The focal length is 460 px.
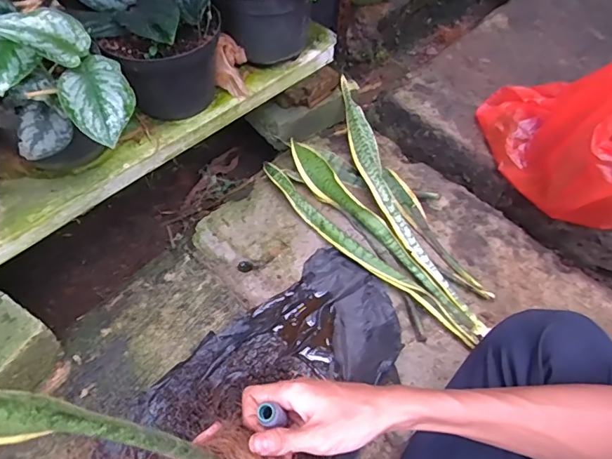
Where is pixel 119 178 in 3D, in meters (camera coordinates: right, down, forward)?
(-0.272, -0.074, 0.676)

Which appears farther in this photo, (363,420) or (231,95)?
(231,95)

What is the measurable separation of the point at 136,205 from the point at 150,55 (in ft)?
1.29

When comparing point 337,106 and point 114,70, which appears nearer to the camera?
point 114,70

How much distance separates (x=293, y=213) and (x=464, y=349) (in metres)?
0.36

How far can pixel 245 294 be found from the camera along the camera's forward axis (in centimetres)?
73.7

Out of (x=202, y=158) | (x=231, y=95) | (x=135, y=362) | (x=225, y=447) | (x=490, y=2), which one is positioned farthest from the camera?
(x=490, y=2)

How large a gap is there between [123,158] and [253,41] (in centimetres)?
29.9

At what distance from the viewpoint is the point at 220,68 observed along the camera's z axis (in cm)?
74.8

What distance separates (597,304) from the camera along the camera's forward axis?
0.76 m

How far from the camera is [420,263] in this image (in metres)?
0.76

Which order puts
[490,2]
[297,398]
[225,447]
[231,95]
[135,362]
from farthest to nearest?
[490,2] → [231,95] → [135,362] → [297,398] → [225,447]

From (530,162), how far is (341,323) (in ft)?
1.60

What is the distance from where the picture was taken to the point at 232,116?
772 mm

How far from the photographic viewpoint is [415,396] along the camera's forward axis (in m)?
0.39

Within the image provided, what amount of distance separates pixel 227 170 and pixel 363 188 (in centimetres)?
32.7

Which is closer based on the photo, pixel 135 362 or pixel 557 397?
pixel 557 397

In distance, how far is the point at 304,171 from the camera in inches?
33.16

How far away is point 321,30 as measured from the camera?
2.936 feet

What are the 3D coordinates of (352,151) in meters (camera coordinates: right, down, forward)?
(0.090, -0.150, 0.881)

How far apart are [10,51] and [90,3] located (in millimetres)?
223

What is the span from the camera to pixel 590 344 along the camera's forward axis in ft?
1.42

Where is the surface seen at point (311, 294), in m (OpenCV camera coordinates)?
(0.008, 0.103, 0.727)
